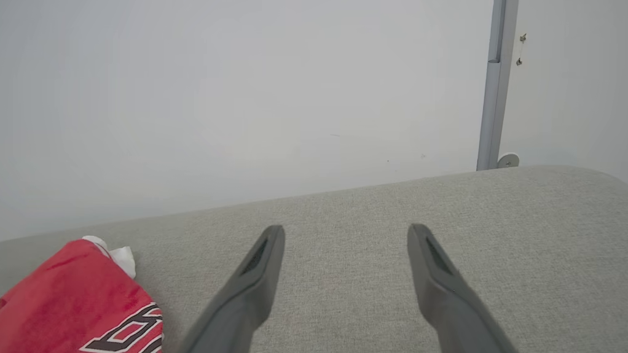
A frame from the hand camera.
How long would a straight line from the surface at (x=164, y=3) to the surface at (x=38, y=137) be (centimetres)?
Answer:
32.8
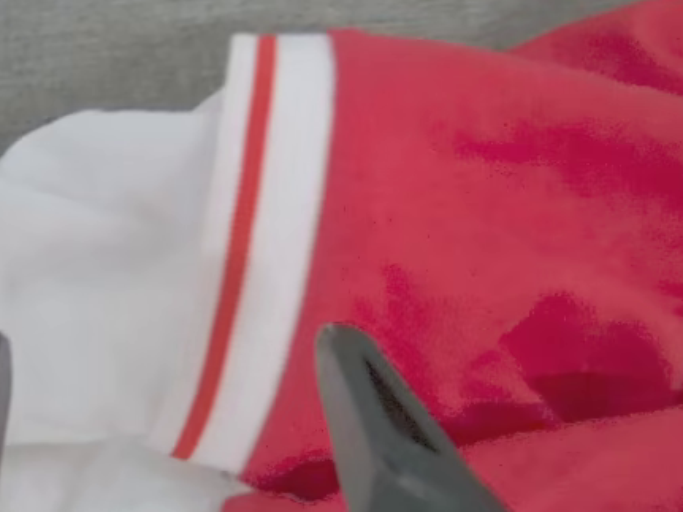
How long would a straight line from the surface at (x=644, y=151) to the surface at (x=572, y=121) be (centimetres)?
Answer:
1.5
